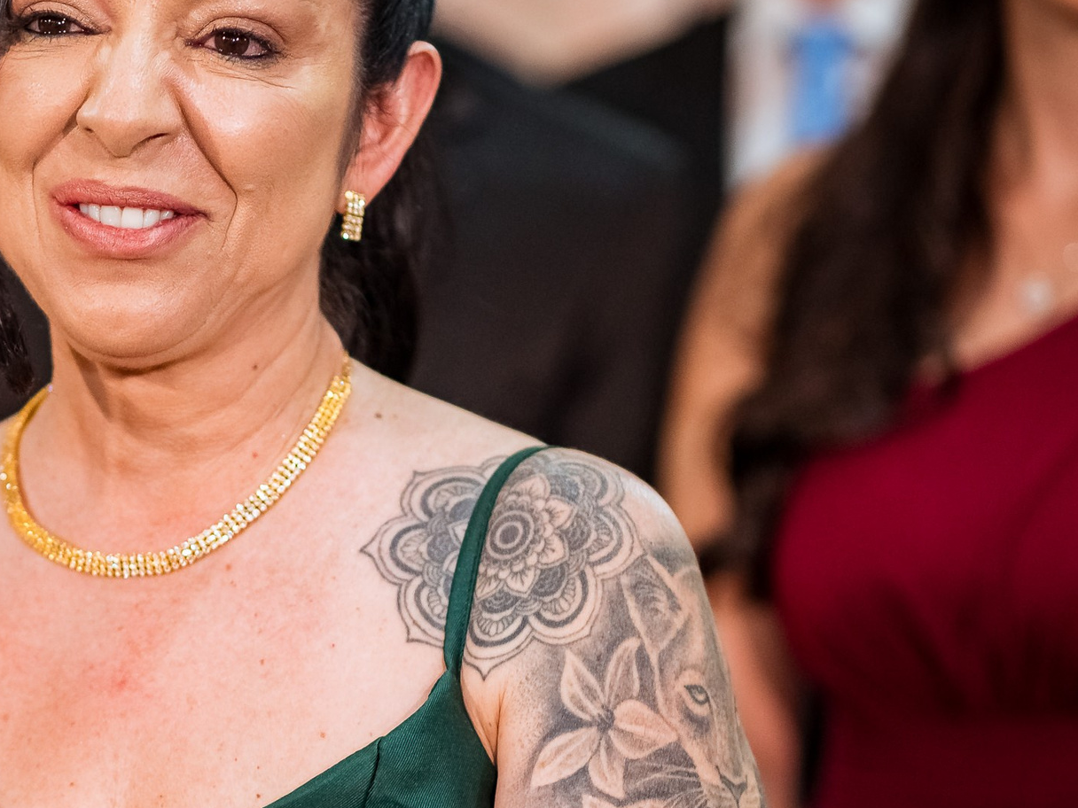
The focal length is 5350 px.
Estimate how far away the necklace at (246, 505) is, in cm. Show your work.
Edge pixels: (0, 459), (335, 424)
True size ≈ 12.0 cm
Apparent size = √((335 - 0)² + (459 - 424)²) = 337 px
Distance = focal length × true size / apparent size = 5350 × 12.0 / 337 = 190.5 cm
